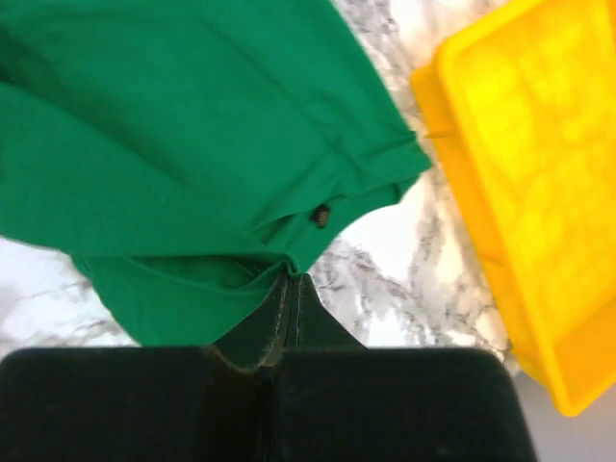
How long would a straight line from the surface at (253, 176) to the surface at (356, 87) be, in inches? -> 4.0 inches
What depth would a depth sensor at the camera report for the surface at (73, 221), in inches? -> 8.2 inches
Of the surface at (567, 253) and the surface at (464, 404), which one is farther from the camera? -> the surface at (567, 253)
